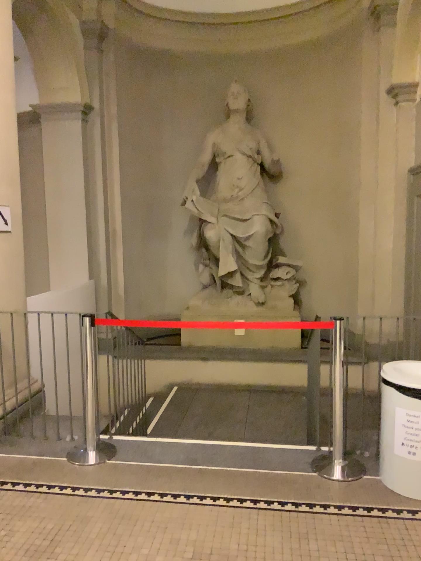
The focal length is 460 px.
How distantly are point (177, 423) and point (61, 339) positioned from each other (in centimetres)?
191

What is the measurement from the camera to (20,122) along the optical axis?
409cm

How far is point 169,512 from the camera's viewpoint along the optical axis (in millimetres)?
2609

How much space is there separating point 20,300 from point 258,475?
2.48 meters

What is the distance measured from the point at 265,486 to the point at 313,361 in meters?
0.95

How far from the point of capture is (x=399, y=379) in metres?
2.74

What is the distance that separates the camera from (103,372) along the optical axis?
364cm

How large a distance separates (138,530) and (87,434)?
1.05 metres

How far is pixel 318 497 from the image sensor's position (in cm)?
273

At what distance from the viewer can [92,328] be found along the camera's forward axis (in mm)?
3332

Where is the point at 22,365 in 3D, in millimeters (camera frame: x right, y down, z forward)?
(-1593, 778, 3947)

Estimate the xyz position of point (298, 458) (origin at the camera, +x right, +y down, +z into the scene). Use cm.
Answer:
(61, 126, 319)

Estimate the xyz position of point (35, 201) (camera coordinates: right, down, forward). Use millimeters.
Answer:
(-1639, -683, 4367)

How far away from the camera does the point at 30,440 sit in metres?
3.48

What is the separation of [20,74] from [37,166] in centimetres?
81

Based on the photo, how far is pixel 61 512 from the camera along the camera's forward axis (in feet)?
8.66

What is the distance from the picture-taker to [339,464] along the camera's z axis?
3047 millimetres
